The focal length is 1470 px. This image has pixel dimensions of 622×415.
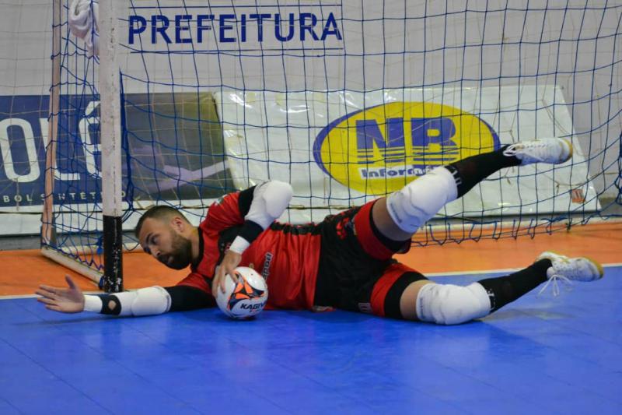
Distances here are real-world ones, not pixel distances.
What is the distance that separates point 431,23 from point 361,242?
28.1ft

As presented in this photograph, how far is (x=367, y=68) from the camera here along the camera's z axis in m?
15.5

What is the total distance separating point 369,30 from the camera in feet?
50.5

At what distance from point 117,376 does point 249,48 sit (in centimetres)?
929

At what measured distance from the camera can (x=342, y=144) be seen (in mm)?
13928

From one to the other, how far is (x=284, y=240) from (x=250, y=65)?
7560 millimetres

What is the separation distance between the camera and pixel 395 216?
22.6 feet

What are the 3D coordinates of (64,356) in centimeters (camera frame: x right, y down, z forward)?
(-107, 64, 636)

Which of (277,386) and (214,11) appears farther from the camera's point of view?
(214,11)

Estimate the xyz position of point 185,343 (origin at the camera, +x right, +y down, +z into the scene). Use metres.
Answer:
(-0.57, 0.62, 6.67)

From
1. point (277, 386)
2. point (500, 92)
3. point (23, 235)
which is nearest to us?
point (277, 386)

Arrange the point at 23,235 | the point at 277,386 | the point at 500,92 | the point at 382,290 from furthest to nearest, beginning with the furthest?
1. the point at 500,92
2. the point at 23,235
3. the point at 382,290
4. the point at 277,386

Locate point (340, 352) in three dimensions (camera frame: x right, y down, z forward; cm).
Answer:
(13, 63, 639)

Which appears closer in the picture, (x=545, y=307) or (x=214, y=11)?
(x=545, y=307)

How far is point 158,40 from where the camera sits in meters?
14.5

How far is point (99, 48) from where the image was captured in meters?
8.41

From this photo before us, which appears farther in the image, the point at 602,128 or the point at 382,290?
the point at 602,128

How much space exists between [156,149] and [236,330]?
21.8ft

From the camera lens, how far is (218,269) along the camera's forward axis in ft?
23.5

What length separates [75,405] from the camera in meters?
5.28

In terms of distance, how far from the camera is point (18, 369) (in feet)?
19.8

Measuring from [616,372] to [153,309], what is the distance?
259 centimetres

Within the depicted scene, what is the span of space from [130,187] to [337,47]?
473 centimetres
